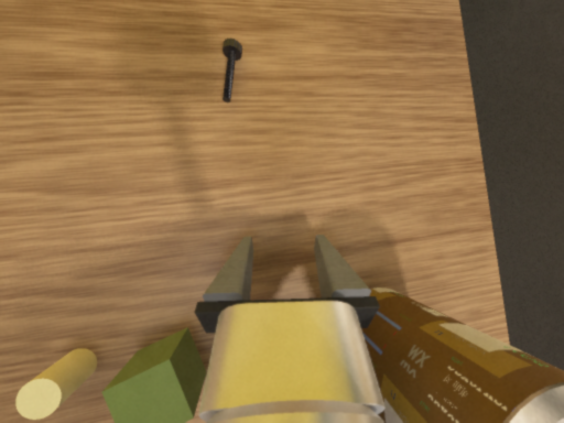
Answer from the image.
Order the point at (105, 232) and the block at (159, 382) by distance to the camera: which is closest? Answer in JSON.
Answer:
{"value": "block at (159, 382)"}
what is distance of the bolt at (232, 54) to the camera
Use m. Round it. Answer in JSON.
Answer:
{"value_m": 0.15}
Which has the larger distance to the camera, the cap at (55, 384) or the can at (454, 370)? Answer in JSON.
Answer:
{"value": "cap"}
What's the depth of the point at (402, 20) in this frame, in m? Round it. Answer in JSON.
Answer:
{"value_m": 0.19}
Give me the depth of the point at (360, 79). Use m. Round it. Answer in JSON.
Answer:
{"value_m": 0.18}
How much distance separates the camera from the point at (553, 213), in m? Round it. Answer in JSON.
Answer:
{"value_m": 1.33}
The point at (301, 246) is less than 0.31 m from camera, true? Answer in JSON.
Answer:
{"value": true}
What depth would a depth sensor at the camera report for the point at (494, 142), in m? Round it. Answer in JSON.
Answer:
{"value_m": 1.29}
